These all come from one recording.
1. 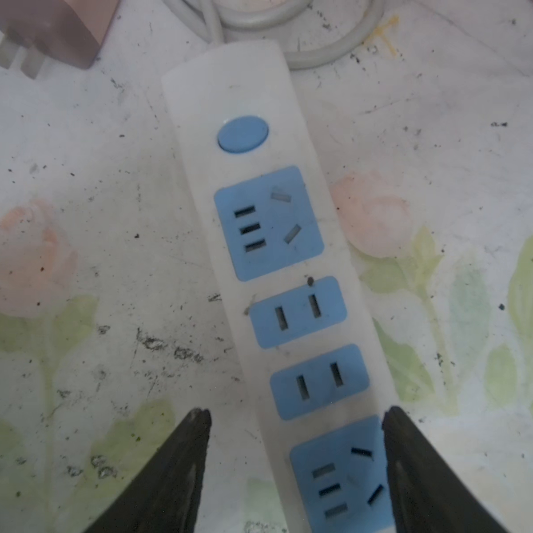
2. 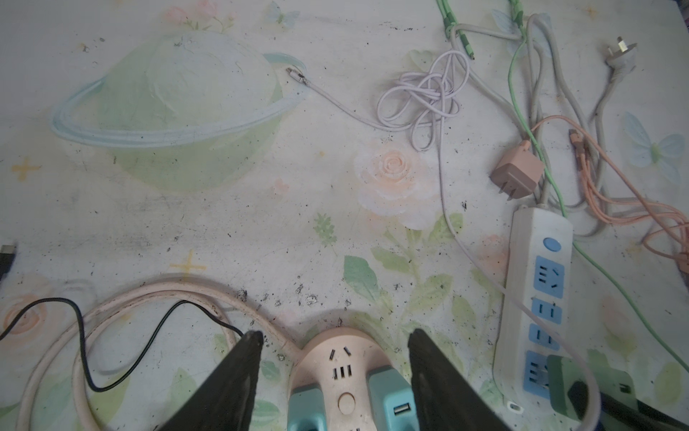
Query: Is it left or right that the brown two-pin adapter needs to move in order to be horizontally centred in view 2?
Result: left
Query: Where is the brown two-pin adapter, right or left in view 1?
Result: left
